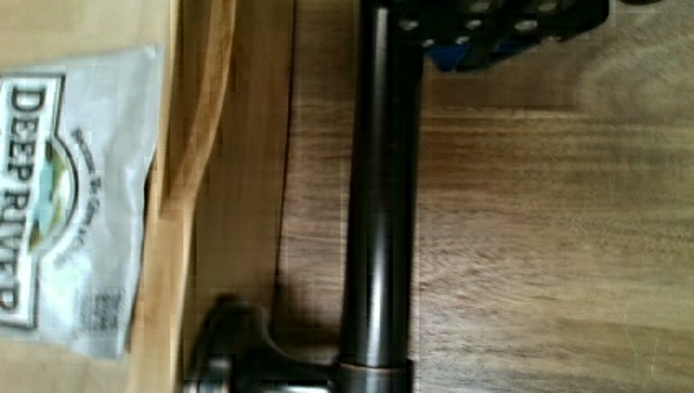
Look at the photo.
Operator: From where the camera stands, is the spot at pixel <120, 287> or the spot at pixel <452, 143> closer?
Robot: the spot at pixel <120, 287>
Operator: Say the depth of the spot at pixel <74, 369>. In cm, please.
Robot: 21.4 centimetres
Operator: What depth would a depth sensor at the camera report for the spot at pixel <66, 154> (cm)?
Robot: 19.1 centimetres
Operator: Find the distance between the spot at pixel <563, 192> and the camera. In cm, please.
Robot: 21.4 centimetres
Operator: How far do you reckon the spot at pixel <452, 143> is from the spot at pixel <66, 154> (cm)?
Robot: 15.5 centimetres
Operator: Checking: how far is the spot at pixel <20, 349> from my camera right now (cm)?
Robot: 21.8 centimetres
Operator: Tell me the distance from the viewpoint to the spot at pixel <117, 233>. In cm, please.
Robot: 19.1 centimetres
